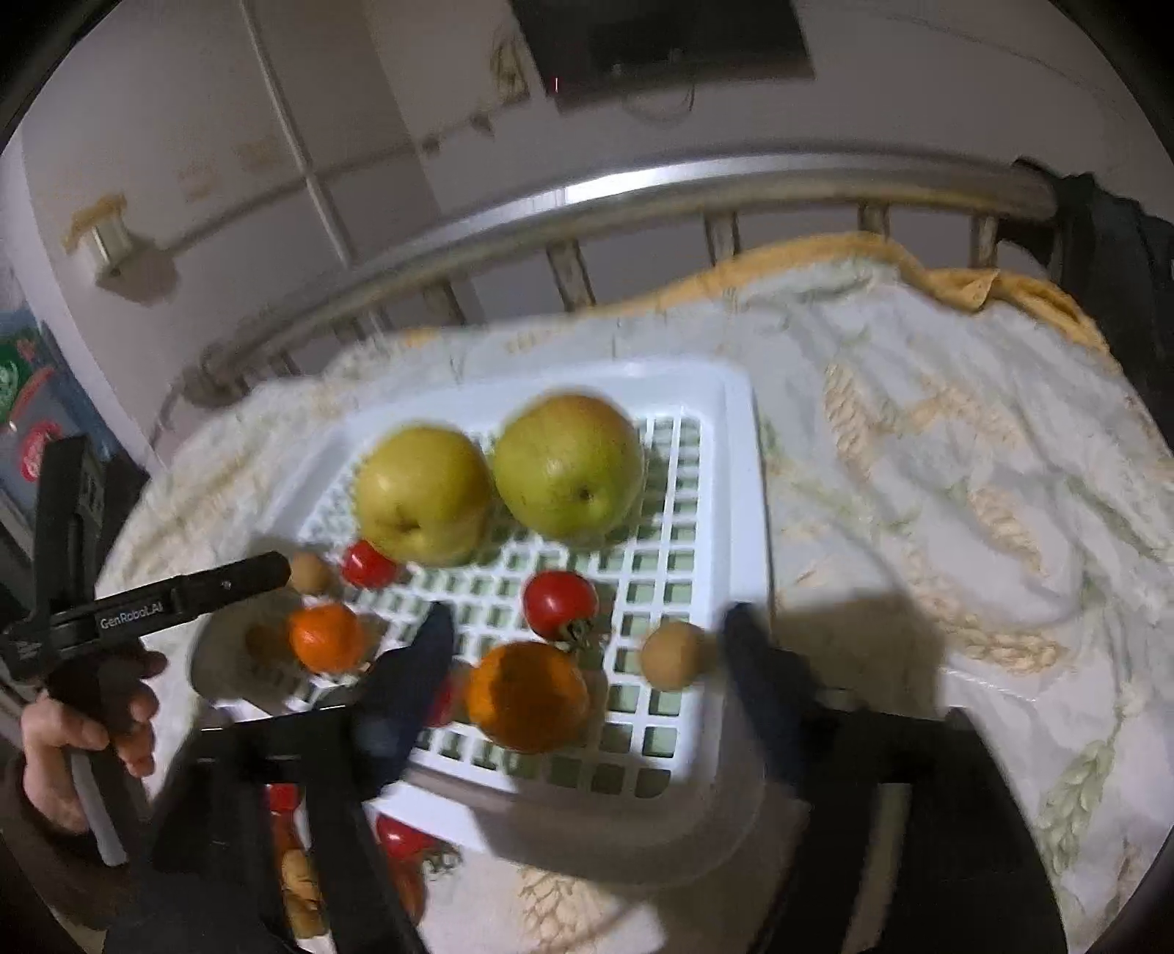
If the red tomato near 560,602 got shoved away from the smaller orange near 326,637, would it move to the right from the camera's view?
yes
Which side of the red tomato near 560,602 needs a block so the smaller orange near 326,637 can't slide sideways into it, left or right, from the camera's view?
left
